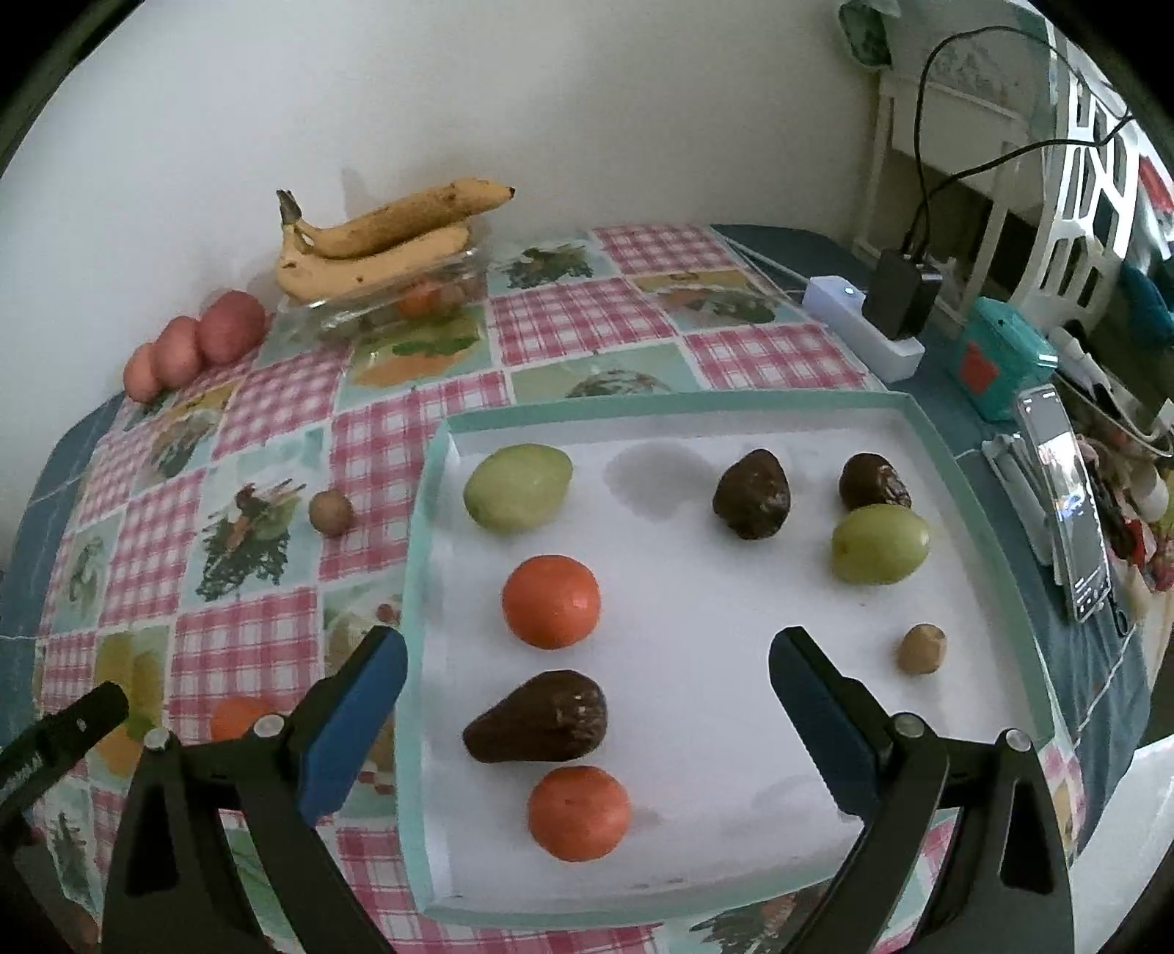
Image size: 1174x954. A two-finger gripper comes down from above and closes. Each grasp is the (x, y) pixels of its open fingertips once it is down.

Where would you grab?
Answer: [[712, 472], [798, 542]]

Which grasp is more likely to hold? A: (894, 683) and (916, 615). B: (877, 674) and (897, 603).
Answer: A

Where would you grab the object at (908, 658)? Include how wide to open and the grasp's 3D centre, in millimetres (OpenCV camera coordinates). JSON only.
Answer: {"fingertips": [[897, 613], [932, 696]], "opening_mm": 47, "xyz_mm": [158, 72, 165]}

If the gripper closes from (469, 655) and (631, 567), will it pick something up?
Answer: Yes

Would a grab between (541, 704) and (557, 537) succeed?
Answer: No

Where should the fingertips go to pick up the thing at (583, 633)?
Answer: [[487, 633], [624, 594]]

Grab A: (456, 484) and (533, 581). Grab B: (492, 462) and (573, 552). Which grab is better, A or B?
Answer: B

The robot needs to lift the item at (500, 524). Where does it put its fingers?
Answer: [[473, 556], [578, 462]]

